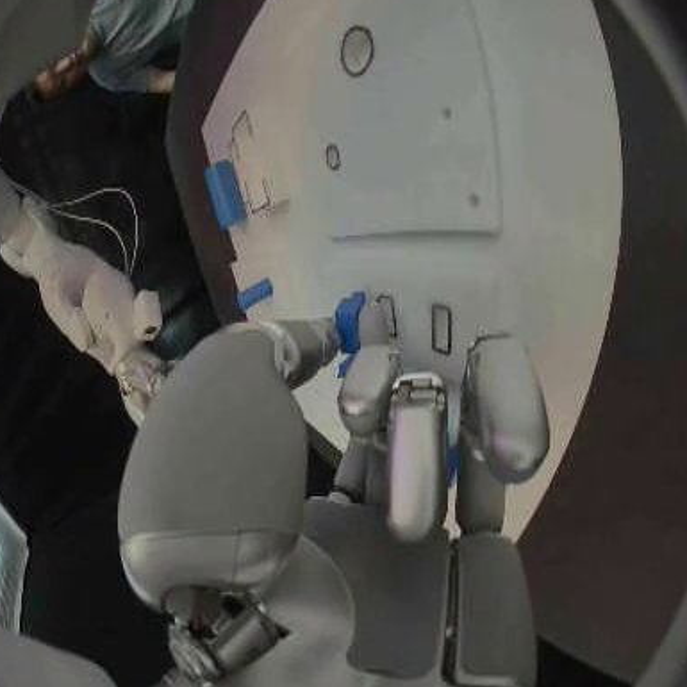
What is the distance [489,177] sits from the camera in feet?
0.259

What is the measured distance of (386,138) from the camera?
0.333 feet

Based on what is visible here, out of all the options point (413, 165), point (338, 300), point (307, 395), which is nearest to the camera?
point (413, 165)

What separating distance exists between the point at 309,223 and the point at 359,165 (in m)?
0.066

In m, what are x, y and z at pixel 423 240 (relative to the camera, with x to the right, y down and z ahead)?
(0.041, -0.043, 0.118)

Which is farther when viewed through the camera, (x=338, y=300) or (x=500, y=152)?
(x=338, y=300)

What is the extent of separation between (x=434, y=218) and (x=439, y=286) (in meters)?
0.028

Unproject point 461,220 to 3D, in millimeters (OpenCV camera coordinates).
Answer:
(51, -43, 94)

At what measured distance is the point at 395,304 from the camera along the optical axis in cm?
14.2

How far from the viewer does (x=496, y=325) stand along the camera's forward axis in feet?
0.345

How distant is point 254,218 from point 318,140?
136 millimetres

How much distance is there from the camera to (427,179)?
0.097 metres

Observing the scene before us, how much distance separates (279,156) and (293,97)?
0.039 m

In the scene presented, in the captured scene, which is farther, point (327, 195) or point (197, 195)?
point (197, 195)

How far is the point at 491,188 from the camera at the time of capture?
0.080m

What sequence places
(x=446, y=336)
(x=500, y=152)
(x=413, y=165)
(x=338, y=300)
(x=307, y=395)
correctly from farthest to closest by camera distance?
(x=307, y=395), (x=338, y=300), (x=446, y=336), (x=413, y=165), (x=500, y=152)

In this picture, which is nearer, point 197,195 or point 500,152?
point 500,152

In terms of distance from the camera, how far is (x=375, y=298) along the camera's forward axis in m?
0.150

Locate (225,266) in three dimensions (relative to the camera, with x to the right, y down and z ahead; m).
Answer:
(-0.204, -0.111, 0.387)

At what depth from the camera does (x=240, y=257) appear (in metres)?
0.300

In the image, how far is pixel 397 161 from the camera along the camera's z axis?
10.4 cm

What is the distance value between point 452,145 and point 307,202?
0.109 metres

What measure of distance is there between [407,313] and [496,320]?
0.050m
